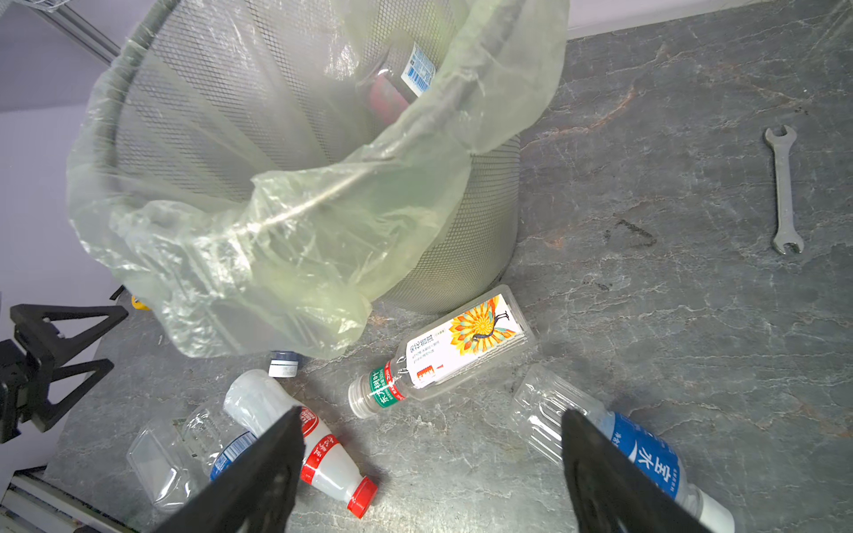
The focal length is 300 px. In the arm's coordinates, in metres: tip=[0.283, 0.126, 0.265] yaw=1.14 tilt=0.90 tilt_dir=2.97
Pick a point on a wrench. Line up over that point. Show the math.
Wrench: pixel (783, 189)
Where the gripper would land: (504, 398)
Offset right in the image ≈ 0.296 m
Offset up in the image ≈ 0.180 m
Image right, in the arm's axes = (cos(yaw), sin(yaw)) = (cos(1.14), sin(1.14)) = (0.418, 0.909)
Image up, in the arm's axes = (-sin(yaw), cos(yaw)) = (-0.909, 0.418)
Move = offset right · image right + offset up · image up = 0.296 · (0.418, 0.909) + 0.180 · (-0.909, 0.418) = (-0.040, 0.344) m
Target = tip + move = (0.283, 0.126) + (-0.040, 0.344) = (0.243, 0.470) m
Distance to move = √((-0.040)² + 0.344²) = 0.346 m
Lined up before the move (within 0.02 m)? 0.346 ≥ 0.02, so no
